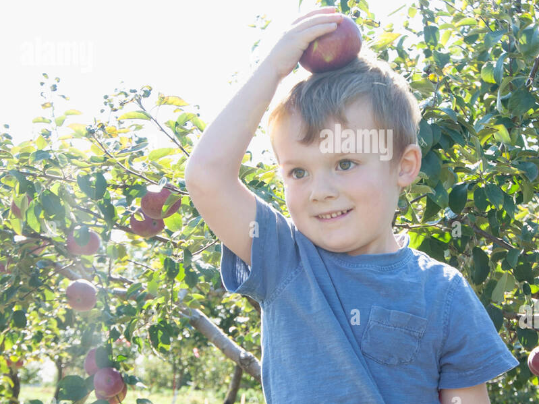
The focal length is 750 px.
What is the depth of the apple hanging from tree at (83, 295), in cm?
257.2
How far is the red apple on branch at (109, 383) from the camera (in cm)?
228.7
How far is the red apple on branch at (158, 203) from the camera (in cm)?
229.3
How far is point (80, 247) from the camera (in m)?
2.54
